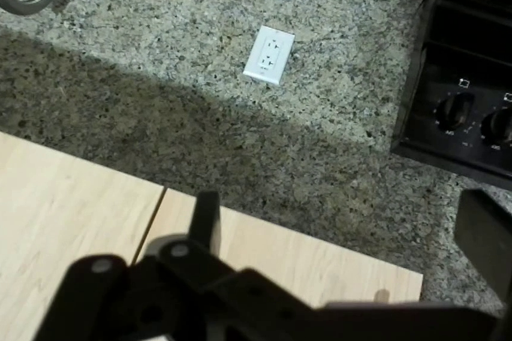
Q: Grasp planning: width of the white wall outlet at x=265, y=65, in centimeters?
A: Approx. 6.8 centimeters.
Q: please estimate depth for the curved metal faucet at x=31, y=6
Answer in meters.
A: Approx. 0.730 meters.
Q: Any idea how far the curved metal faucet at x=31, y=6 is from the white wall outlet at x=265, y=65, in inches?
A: Approx. 16.0 inches.
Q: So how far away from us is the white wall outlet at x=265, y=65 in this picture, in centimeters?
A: Approx. 81.3 centimeters.
